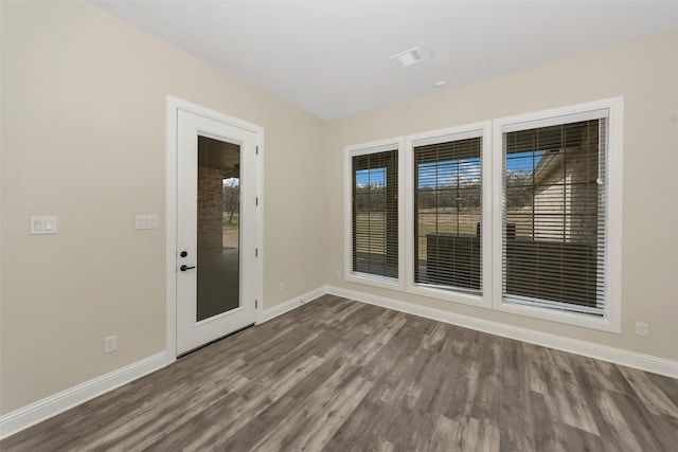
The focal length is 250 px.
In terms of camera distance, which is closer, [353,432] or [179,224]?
[353,432]

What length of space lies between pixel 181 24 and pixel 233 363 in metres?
3.11

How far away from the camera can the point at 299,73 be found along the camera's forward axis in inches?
116

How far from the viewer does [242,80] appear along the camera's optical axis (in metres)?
3.08

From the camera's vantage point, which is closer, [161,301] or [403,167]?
[161,301]

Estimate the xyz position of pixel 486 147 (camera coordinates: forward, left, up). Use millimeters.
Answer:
(3078, -1798, 954)

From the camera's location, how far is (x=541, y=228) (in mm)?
2854

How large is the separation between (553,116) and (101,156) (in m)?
4.31

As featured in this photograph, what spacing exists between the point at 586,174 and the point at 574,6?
154 centimetres

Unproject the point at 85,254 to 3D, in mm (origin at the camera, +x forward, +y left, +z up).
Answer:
(1968, 1973, -222)

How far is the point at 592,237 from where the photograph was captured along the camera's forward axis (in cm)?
263

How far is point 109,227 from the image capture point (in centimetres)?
209

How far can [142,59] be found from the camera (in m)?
2.25

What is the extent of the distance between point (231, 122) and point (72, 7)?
4.46 feet

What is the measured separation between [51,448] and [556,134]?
4.92 metres

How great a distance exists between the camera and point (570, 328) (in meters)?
2.66

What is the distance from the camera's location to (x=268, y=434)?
1.67m

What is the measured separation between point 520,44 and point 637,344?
120 inches

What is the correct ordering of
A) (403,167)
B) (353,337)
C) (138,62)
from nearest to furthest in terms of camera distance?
(138,62) < (353,337) < (403,167)

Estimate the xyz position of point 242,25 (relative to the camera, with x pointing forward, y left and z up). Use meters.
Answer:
(2.21, 0.85, 1.75)

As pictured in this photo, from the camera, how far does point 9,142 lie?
5.41 ft

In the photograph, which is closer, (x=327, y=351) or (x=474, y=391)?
(x=474, y=391)

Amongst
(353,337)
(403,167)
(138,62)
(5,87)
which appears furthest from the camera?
(403,167)
